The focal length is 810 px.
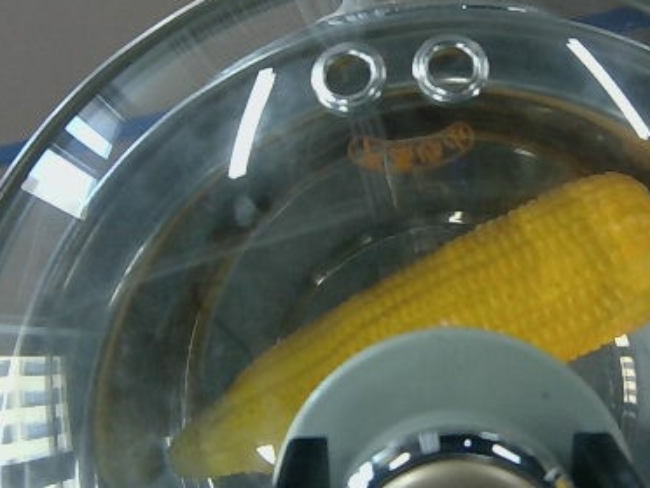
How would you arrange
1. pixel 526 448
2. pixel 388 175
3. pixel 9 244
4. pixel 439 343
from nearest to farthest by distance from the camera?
pixel 526 448
pixel 439 343
pixel 9 244
pixel 388 175

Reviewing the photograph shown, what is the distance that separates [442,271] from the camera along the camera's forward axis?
25.2 centimetres

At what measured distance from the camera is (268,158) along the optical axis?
239 millimetres

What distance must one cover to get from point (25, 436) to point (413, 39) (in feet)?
0.465

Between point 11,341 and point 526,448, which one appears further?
point 11,341

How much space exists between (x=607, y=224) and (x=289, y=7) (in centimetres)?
11.4

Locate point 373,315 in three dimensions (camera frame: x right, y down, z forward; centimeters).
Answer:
(1.5, 2.2, 25.6)

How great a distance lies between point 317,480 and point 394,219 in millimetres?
140

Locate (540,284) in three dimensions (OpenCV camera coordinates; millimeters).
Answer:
(64, 12, 239)

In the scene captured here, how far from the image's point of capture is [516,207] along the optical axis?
25.8 centimetres

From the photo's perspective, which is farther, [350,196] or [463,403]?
[350,196]

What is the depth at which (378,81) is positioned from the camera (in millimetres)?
227

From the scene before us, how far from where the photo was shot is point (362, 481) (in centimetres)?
13.9

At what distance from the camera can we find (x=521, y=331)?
9.47 inches

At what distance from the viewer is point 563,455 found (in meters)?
0.150

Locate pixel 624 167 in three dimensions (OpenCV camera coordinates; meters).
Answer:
(0.090, -0.023, 0.235)

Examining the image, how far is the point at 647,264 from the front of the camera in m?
0.235

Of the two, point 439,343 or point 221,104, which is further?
point 221,104

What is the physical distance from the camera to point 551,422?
15.1 centimetres

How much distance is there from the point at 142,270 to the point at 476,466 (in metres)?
0.127

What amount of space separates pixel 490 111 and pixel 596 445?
11.6 cm

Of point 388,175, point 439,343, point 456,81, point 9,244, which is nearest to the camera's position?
point 439,343

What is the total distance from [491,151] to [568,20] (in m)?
0.059
